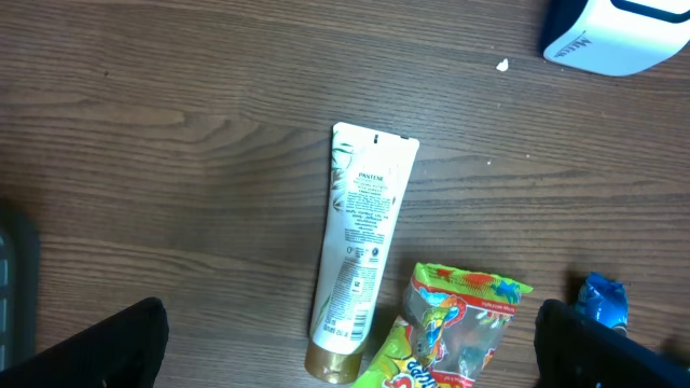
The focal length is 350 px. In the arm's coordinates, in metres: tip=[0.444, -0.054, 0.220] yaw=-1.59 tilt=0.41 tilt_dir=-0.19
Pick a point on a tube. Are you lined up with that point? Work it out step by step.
Tube: pixel (372, 161)
Where the gripper would land: (326, 221)
Offset right in the picture ≈ 0.038 m
Offset up in the picture ≈ 0.053 m
Picture right, in the arm's axes = (cos(yaw), sin(yaw)) = (cos(-1.59), sin(-1.59)) = (-0.019, -1.000)
Picture up, in the arm's axes = (-sin(yaw), cos(yaw)) = (1.000, -0.019)
Move = offset right × picture right + offset up × picture up = 0.038 × (-0.019, -1.000) + 0.053 × (1.000, -0.019) = (0.052, -0.039) m
Target = tip + move = (0.444, -0.054) + (0.052, -0.039) = (0.496, -0.093) m
Distance to move = √(0.052² + (-0.039)²) = 0.065 m
Lined up (within 0.02 m)? 0.065 ≥ 0.02, so no
